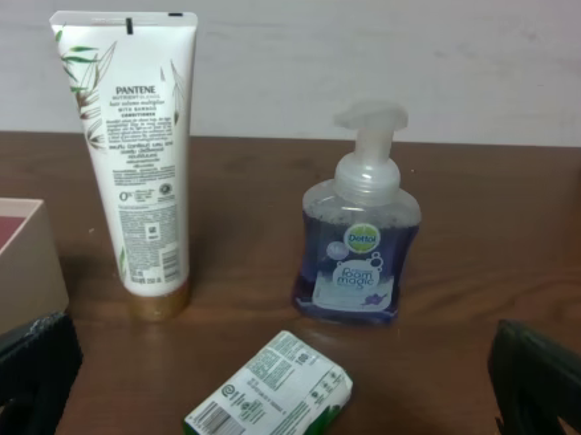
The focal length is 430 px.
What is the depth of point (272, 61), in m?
0.555
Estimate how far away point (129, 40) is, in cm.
23.2
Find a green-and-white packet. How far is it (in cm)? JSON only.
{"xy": [269, 389], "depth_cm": 24.3}
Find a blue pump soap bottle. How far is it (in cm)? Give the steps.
Position in the image: (357, 242)
Endpoints: (305, 206), (419, 218)
Size in pixels = √((419 − 305)² + (218 − 206)²) = 115 px
Real size ≈ 7.6 cm
Depth = focal length × real size ÷ size in pixels = 430 × 7.6 ÷ 115 = 28.4 cm
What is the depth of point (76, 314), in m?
0.317
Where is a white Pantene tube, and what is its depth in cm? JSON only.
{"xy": [138, 157], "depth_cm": 25.6}
